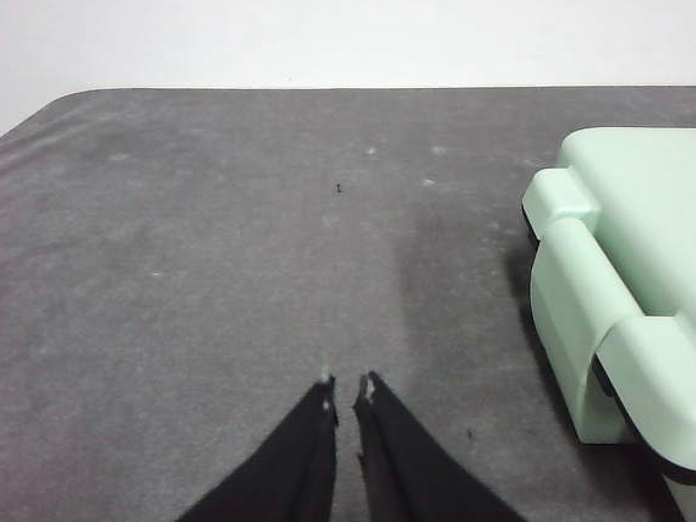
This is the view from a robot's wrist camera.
camera depth of the dark grey tabletop at (x=195, y=272) (inches) = 14.1
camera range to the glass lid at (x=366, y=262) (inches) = can't see any glass lid
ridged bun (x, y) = not in the image
